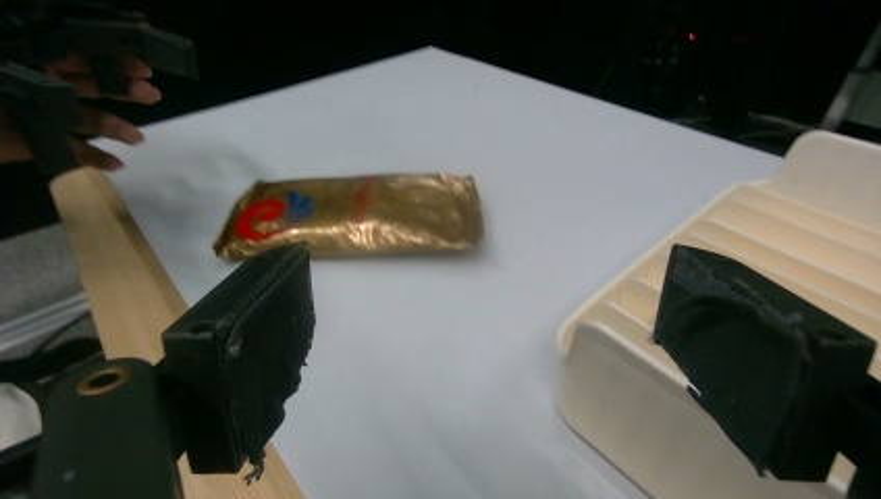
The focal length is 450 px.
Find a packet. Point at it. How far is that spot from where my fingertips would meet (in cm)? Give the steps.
Where the fingertips would meet: at (475, 275), depth ≈ 11.2 cm
Packet: at (408, 213), depth ≈ 34.0 cm
Forward = object depth - fingertip depth = 34.0 - 11.2 = 22.8 cm
Right of the fingertips ≈ -3.2 cm
Down from the fingertips ≈ -3.3 cm
Straight-line distance = √(forward² + right² + down²) = √(22.8² + (-3.2)² + (-3.3)²) = 23.3 cm
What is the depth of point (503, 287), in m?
0.310
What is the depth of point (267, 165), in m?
0.452
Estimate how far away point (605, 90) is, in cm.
163.1
